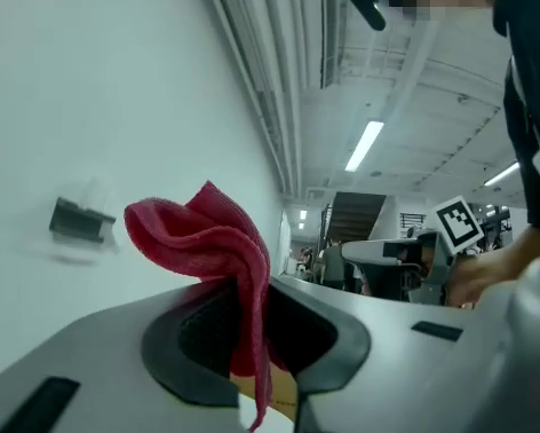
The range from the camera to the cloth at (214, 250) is 9 cm.
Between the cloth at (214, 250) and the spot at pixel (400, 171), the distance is 354 cm.
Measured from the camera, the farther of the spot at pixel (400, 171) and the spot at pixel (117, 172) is the spot at pixel (400, 171).
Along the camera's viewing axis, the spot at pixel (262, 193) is 229 cm out.
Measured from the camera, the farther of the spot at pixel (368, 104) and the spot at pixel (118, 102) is the spot at pixel (368, 104).
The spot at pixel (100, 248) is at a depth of 41 cm.
